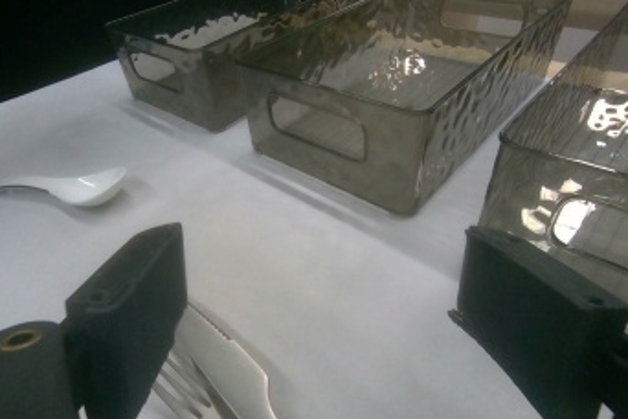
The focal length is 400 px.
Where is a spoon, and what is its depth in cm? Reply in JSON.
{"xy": [87, 190], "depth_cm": 30.4}
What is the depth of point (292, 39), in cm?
32.4
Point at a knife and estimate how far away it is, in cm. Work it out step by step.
Position in the image: (235, 375)
Endpoints: (217, 390), (252, 360)
Span in the image = √((252 - 217)² + (390 - 360)²) = 46 px
Actual span ≈ 2.0 cm
Distance from the camera = focal length · actual span / span in the image = 400 · 2.0 / 46 = 17.4 cm
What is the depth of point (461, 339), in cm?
19.6
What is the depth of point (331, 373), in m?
0.189
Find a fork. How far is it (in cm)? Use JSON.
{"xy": [184, 390], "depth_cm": 18.7}
